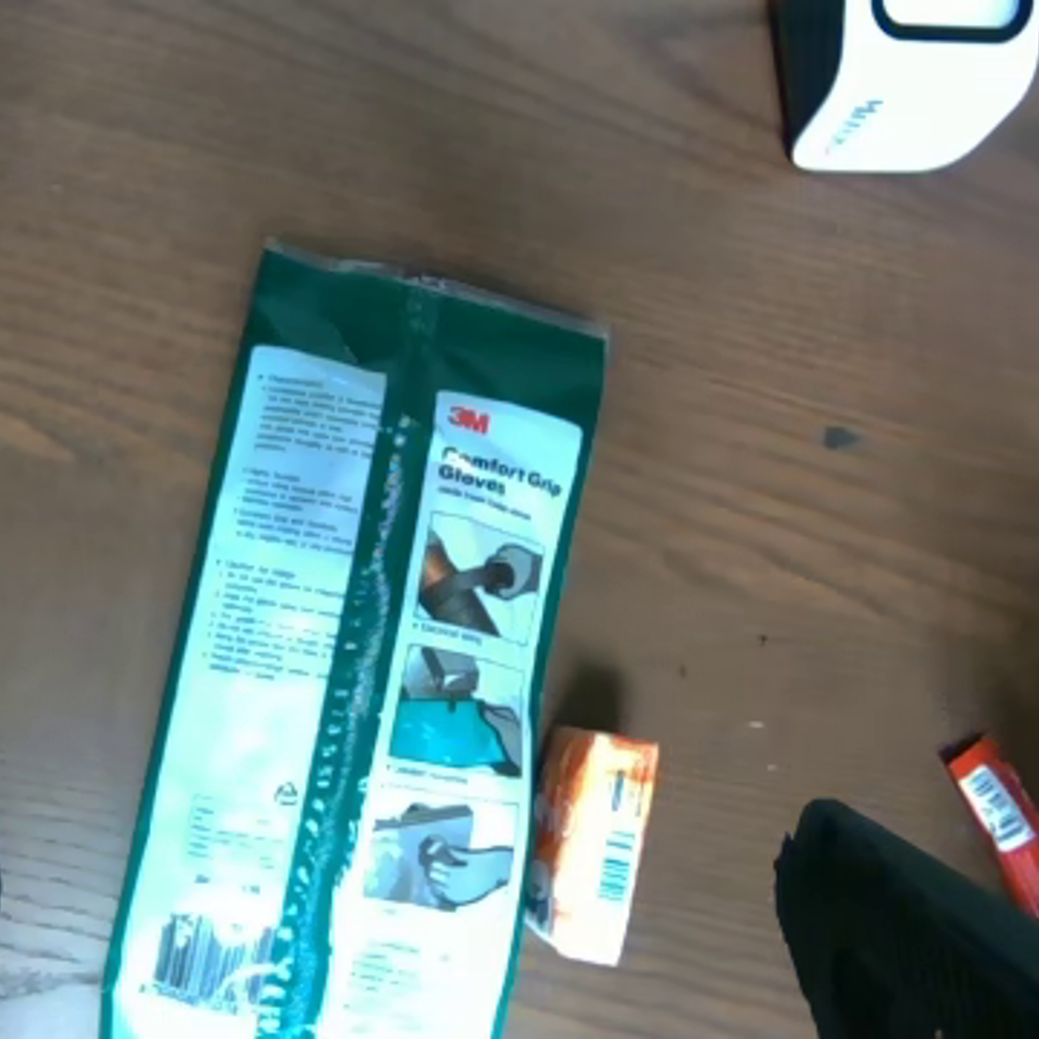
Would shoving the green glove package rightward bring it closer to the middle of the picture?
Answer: Yes.
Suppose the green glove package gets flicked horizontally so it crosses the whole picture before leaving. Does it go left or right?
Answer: Right.
